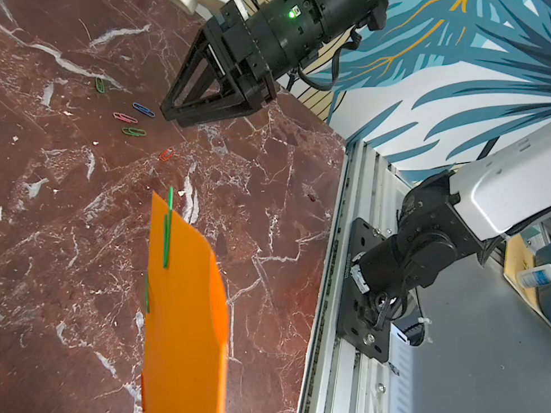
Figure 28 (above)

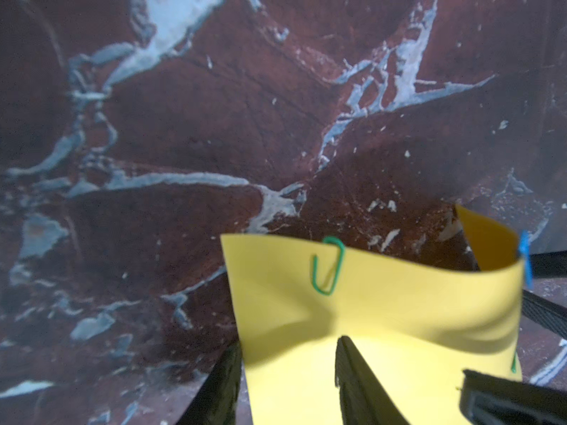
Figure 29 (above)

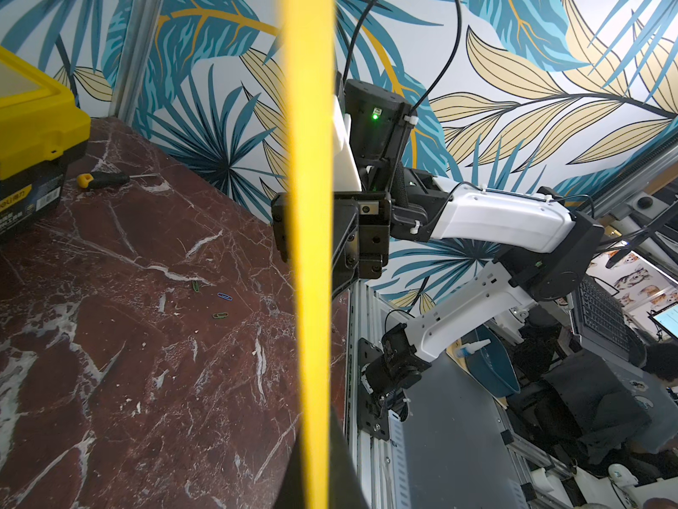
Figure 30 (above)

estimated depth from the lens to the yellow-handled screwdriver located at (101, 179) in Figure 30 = 471 mm.
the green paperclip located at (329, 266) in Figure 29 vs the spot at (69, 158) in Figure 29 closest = The spot at (69, 158) in Figure 29.
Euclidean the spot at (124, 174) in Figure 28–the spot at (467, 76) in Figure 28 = 557 mm.
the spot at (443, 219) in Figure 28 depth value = 422 mm.
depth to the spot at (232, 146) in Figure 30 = 694 mm.
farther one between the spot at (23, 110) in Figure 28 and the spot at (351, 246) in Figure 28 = The spot at (351, 246) in Figure 28.
